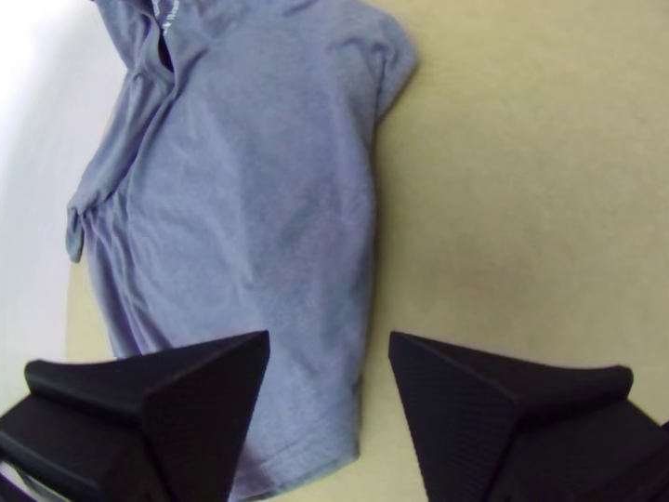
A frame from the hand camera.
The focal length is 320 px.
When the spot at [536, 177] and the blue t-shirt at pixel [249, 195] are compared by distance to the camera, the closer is the spot at [536, 177].
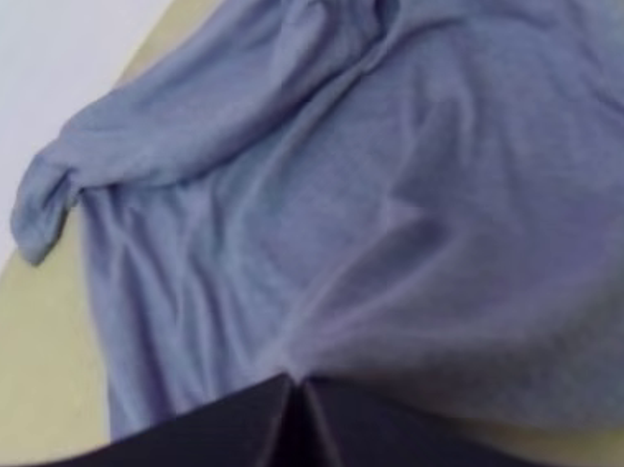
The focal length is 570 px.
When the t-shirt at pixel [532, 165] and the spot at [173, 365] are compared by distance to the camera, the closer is the t-shirt at pixel [532, 165].
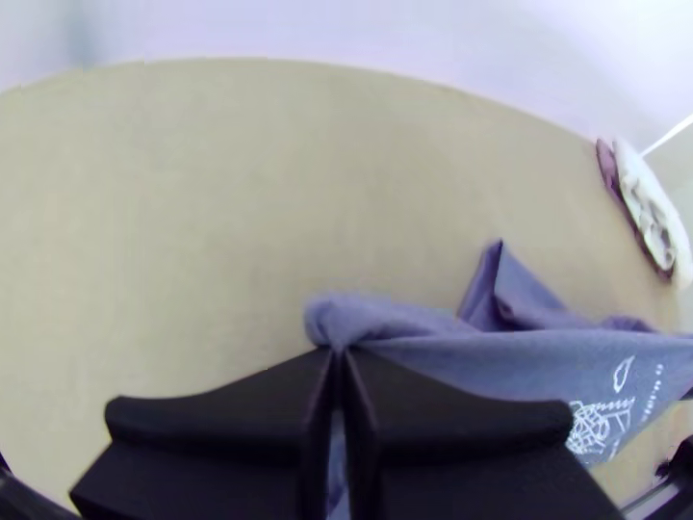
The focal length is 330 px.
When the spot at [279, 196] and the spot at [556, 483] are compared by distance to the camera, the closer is the spot at [556, 483].
